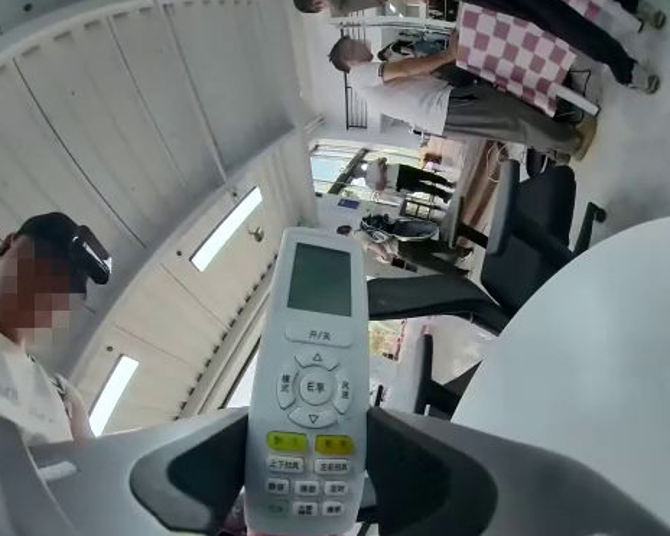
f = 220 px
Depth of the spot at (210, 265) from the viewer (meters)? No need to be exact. about 2.49 m
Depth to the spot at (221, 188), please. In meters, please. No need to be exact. about 2.19 m
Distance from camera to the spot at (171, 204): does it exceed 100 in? no
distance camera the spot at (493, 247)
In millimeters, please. about 500 mm
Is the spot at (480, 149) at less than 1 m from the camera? no
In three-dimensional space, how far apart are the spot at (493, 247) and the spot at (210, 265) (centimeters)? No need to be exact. about 280 cm
